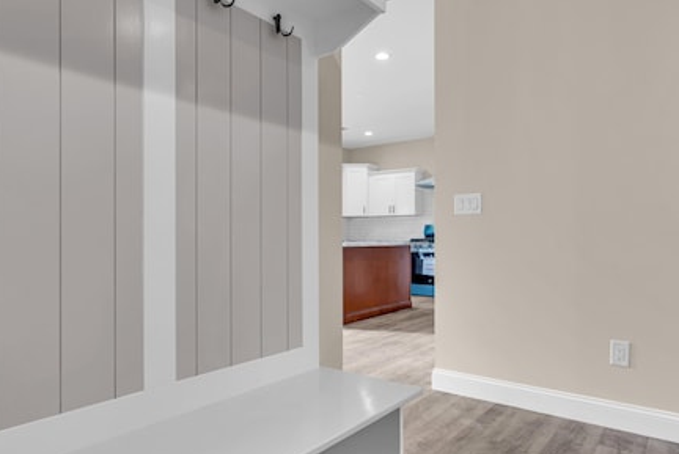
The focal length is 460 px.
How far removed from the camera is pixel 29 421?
88cm

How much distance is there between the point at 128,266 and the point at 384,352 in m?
2.90

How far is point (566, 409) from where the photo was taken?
2328 mm

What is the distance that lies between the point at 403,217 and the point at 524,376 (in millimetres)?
6021

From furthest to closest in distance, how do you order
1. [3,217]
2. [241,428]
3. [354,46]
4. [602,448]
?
[354,46], [602,448], [241,428], [3,217]

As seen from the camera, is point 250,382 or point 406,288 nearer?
point 250,382

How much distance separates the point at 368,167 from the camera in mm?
8254

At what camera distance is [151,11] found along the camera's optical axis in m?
1.13

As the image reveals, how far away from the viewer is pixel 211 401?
1.24m

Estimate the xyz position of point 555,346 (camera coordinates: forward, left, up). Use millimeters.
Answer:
(2387, -1126, -629)

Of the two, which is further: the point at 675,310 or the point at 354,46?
the point at 354,46

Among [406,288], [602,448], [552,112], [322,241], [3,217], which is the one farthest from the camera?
[406,288]

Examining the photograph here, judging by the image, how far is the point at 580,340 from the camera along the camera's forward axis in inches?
91.3

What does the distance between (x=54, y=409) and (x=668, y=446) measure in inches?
94.0

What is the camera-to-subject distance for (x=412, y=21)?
3.78 metres

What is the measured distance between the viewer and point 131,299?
3.52 feet

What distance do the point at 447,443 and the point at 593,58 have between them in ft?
6.53

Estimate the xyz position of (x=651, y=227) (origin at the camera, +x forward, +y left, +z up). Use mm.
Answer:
(2154, -1448, -4)

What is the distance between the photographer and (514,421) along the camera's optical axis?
89.8 inches

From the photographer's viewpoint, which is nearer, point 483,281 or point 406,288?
point 483,281

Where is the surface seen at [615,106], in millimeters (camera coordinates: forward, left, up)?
(2265, -1333, 581)

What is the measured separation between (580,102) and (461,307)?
1263mm

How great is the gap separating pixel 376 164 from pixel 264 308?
24.9 feet
